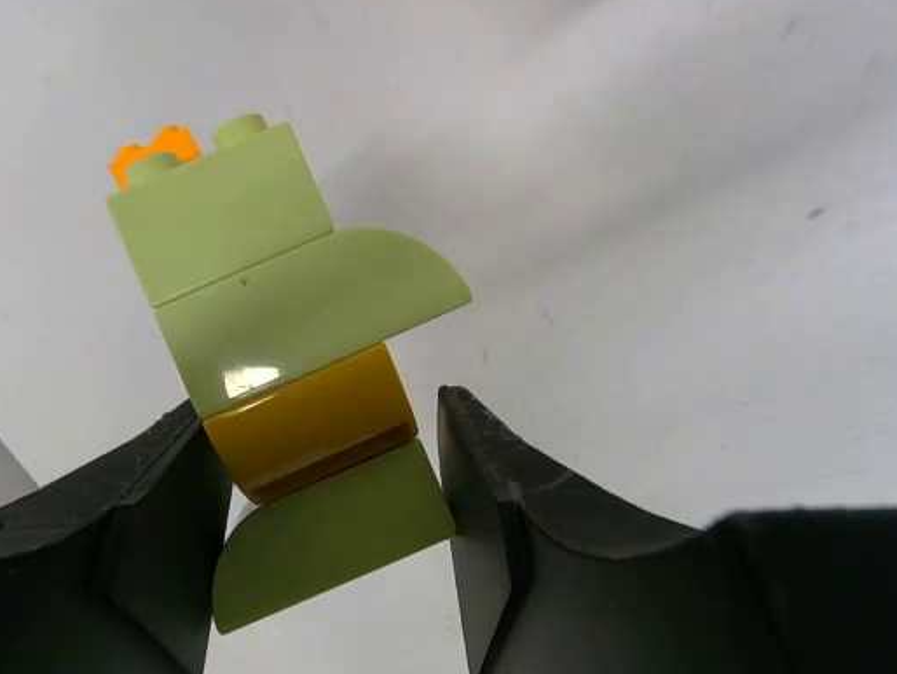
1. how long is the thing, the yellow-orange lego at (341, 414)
At its longest, the yellow-orange lego at (341, 414) measures roughly 1.3 inches.
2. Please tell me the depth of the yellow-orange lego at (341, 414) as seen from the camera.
The yellow-orange lego at (341, 414) sits 4.5 inches from the camera.
